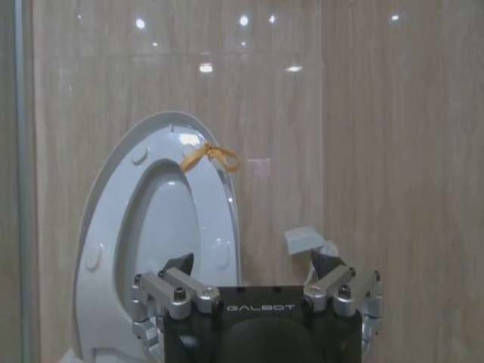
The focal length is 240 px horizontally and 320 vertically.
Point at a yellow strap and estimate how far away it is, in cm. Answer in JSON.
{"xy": [217, 153], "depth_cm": 60.9}
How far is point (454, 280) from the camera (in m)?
0.325
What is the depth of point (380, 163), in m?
0.508
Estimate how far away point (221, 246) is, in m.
0.555
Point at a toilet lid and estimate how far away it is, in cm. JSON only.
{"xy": [152, 213], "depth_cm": 64.3}
